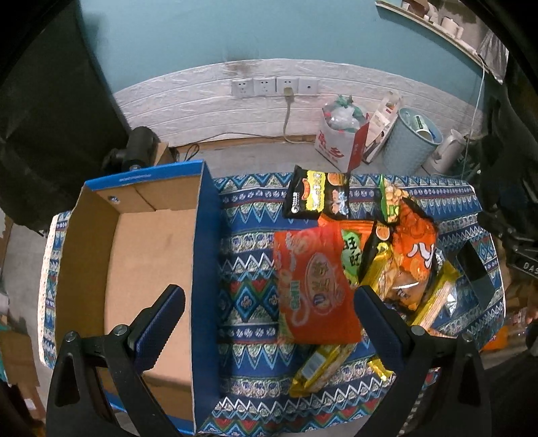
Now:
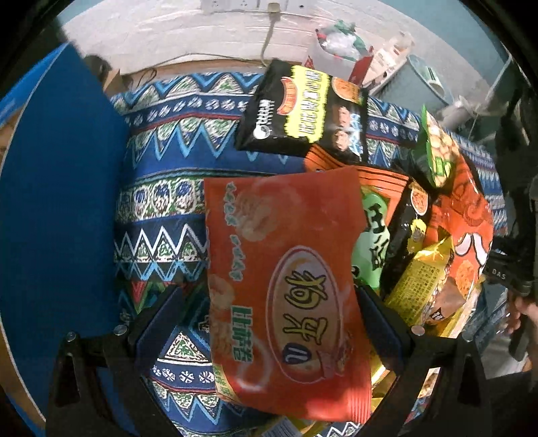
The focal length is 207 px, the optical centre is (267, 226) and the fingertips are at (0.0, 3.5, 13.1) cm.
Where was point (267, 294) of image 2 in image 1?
[305, 273]
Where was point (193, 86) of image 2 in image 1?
[256, 183]
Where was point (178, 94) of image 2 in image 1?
[248, 187]
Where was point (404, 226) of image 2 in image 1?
[373, 247]
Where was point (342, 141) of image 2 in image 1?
[335, 208]
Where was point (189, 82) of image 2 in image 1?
[253, 180]
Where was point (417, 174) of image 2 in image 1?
[383, 217]
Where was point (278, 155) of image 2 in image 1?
[303, 219]
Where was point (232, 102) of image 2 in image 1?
[278, 192]
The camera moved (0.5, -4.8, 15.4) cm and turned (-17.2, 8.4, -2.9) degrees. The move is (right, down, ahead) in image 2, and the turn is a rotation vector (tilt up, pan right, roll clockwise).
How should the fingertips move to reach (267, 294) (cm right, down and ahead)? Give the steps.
In image 1: (305, 273)
Lens distortion: small
Without the rotation = (305, 273) rotated by (17.2, -8.4, 2.9) degrees = (273, 211)
Disparity in y = 211 - 294 = -83 px
Pixels from centre = 211 - 226 = -15 px
Depth = (focal length * move down - pixels from centre * move ahead) / disparity = (207 * (-4.8) - (-15) * 15.4) / (-83) = (-993.6 - (-231)) / (-83) = -762.6 / (-83) = 9.2 cm
Right of the camera ~ 0.0 cm
Down from the camera ~ 3.2 cm
From the fingertips = (right, down, depth) - fingertips = (0.0, 3.2, 9.2) - (0.0, 3.5, 13.1) = (0.0, -0.3, -3.9) cm
If I closed now, would that point be between the fingertips? maybe
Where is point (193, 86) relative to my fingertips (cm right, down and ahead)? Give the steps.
In image 1: (256, 183)
Lens distortion: too large to triangulate
Estimated depth ~ 13.8 cm
Right of the camera ~ -6.3 cm
Down from the camera ~ -11.9 cm
From the fingertips = (right, down, depth) - fingertips = (-6.3, -11.9, 13.8) - (0.0, 3.5, 13.1) = (-6.3, -15.4, 0.7) cm
If I closed now, would that point be between the fingertips? no
